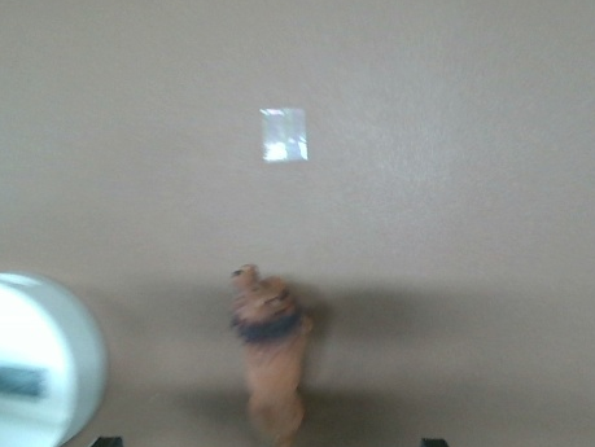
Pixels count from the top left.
Prompt: Along the viewing direction, how far away is point (407,314) (centimeters)?
Response: 28.7 centimeters.

Prompt: Tell me how far into the scene point (240,178) sits, measured from the camera. I need it in centimeters.
Response: 29.5 centimeters.

Prompt: Along the viewing direction, how far away is the lion statue at (271,363) (centimeters)?
Response: 26.9 centimeters.

Prompt: Which is nearer in depth, point (99,446) or point (358,66)?
Response: Point (99,446).

Prompt: What's the camera depth reading for point (140,56) (centimeters)?
Response: 29.9 centimeters.

